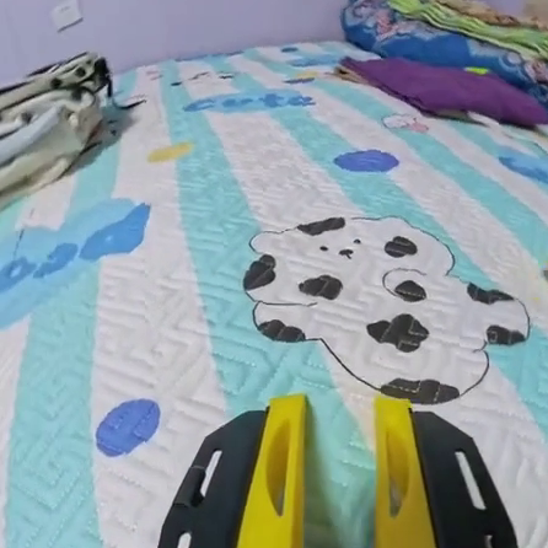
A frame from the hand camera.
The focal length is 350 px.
the spot at (387, 181) depth (from camera) ... 55.0 centimeters.
depth at the spot at (326, 328) ... 30.9 centimeters.
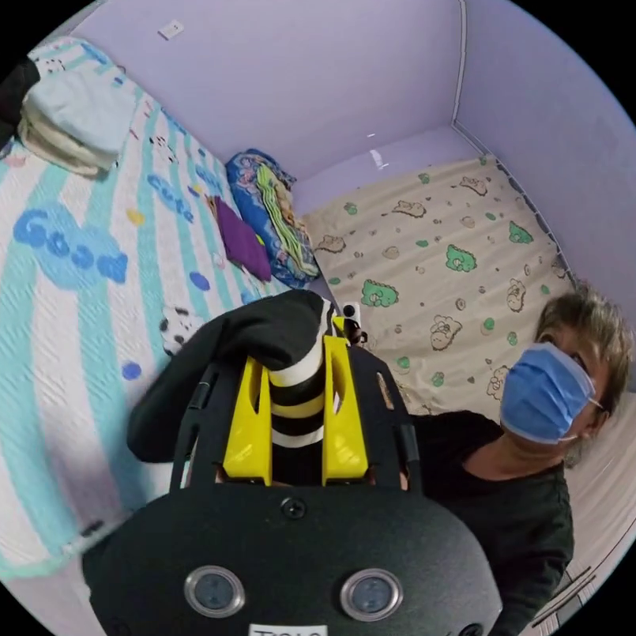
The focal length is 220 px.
the spot at (365, 231) depth (from camera) ... 231.6 centimeters.
depth at the spot at (360, 257) ... 227.2 centimeters.
